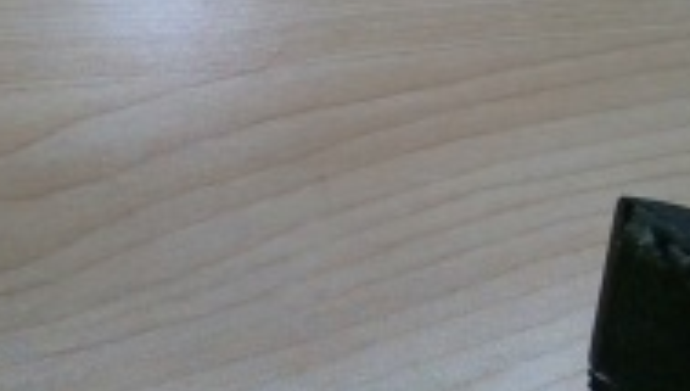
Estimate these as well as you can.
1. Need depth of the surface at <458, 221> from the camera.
About 15.2 cm from the camera.
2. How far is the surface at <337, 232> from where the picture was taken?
Its depth is about 14.3 cm.
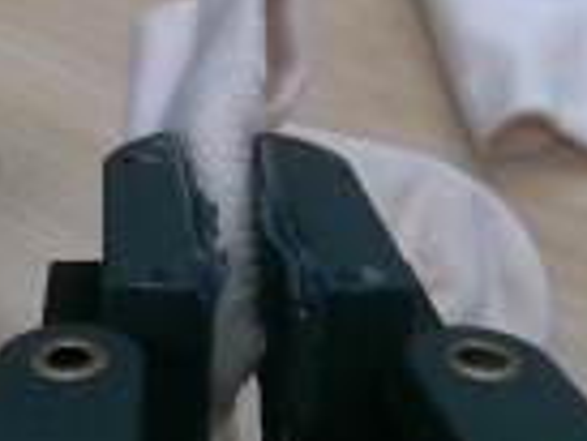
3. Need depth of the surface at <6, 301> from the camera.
About 23.0 cm from the camera.
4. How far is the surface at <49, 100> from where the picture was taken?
Its depth is about 27.5 cm.
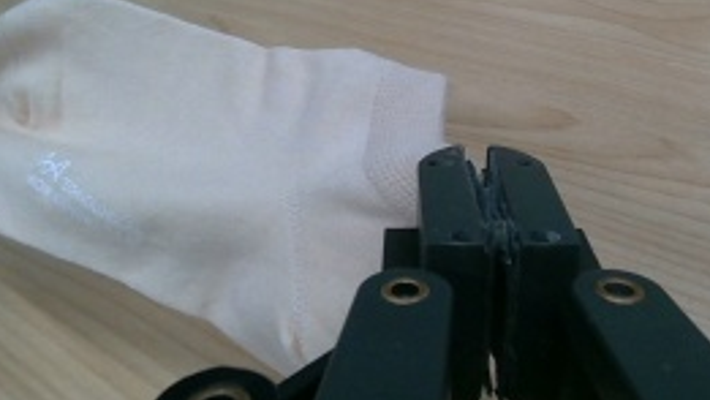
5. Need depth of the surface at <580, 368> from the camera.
About 7.1 cm from the camera.
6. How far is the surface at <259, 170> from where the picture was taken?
Its depth is about 13.0 cm.
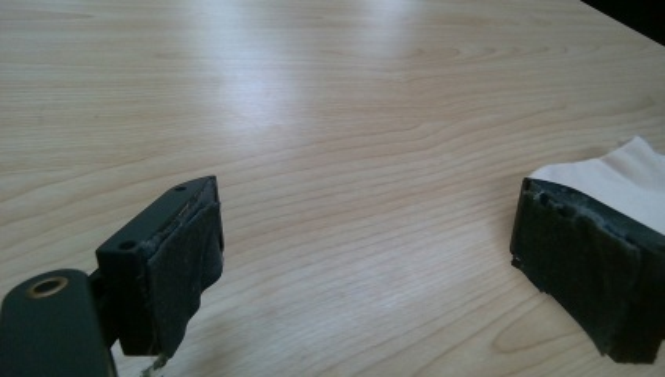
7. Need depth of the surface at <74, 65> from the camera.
About 19.3 cm from the camera.
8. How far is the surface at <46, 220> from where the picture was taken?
Its depth is about 13.1 cm.
